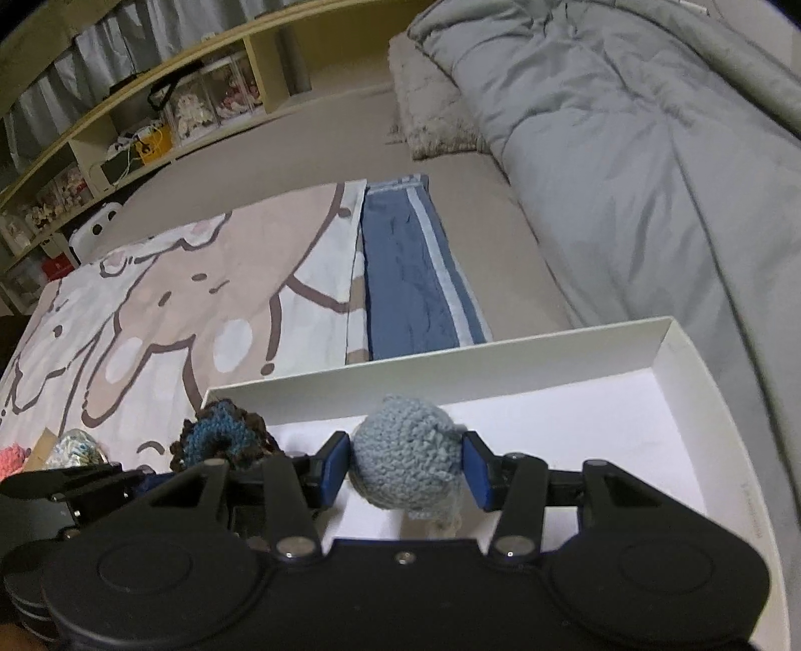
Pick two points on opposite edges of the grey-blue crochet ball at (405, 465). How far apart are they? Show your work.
Real size ≈ 3.9 cm
Edges: (402, 509), (410, 398)
Size in the image = √((410 − 402)² + (509 − 398)²) = 111 px
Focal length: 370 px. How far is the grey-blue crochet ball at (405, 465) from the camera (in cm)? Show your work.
Depth = focal length × real size ÷ size in the image = 370 × 3.9 ÷ 111 = 13.0 cm
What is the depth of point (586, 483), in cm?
7.6
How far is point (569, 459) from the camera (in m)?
0.20
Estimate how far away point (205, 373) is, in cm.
29.9
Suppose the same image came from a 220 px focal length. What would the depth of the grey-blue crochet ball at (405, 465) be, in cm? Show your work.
Depth = focal length × real size ÷ size in the image = 220 × 3.9 ÷ 111 = 7.7 cm
